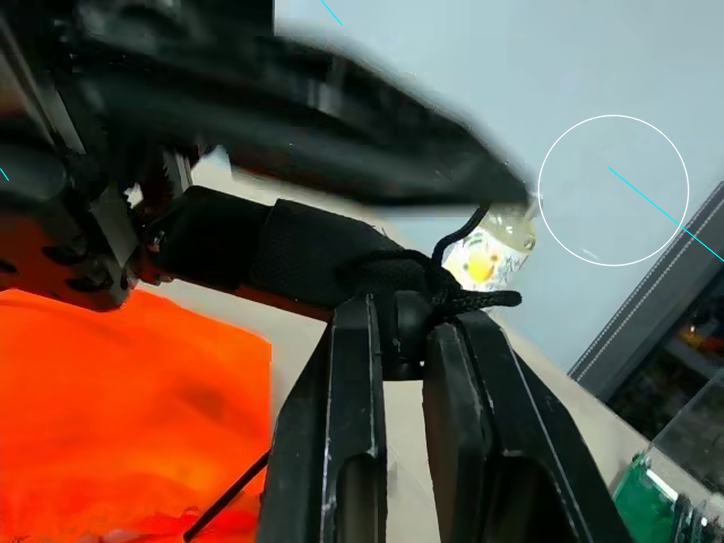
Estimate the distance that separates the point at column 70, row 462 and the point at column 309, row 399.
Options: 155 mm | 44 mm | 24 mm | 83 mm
155 mm

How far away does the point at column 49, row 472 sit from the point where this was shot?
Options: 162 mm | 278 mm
162 mm

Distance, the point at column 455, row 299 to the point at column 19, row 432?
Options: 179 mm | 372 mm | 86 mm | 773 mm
179 mm

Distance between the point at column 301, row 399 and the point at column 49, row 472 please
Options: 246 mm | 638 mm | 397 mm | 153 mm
153 mm

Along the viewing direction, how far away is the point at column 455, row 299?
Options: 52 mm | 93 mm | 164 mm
93 mm

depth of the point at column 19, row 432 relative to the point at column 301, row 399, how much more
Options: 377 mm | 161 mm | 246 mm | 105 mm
105 mm

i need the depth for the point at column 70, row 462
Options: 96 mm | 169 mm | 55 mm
169 mm

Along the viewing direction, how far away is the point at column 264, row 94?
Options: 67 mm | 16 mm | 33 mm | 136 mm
67 mm

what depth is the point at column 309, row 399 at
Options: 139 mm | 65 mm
65 mm

